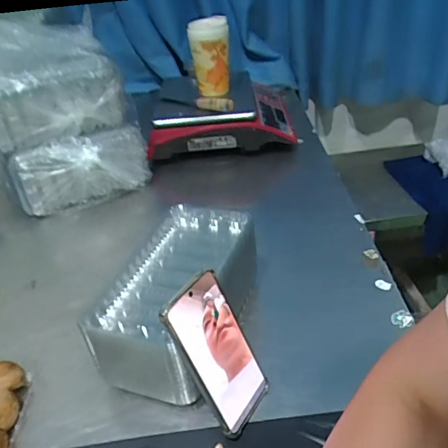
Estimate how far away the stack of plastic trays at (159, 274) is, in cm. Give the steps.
Edges: (214, 209), (125, 390)
Real span parallel to the image plane ≈ 25.2 cm
Span in pixels = √((214 − 125)² + (390 − 209)²) = 202 px
Focal length ≈ 440 px
Distance = focal length × real span ÷ span in pixels = 440 × 25.2 ÷ 202 = 54.9 cm
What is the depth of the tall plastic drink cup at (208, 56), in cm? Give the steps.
Edges: (207, 17), (208, 97)
Real span parallel to the image plane ≈ 17.5 cm
Span in pixels = √((208 − 207)² + (97 − 17)²) = 80 px
Distance = focal length × real span ÷ span in pixels = 440 × 17.5 ÷ 80 = 96.2 cm
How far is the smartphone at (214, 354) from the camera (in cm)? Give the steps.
Edges: (181, 288), (247, 421)
Real span parallel to the image plane ≈ 14.7 cm
Span in pixels = √((247 − 181)² + (421 − 288)²) = 148 px
Distance = focal length × real span ÷ span in pixels = 440 × 14.7 ÷ 148 = 43.7 cm
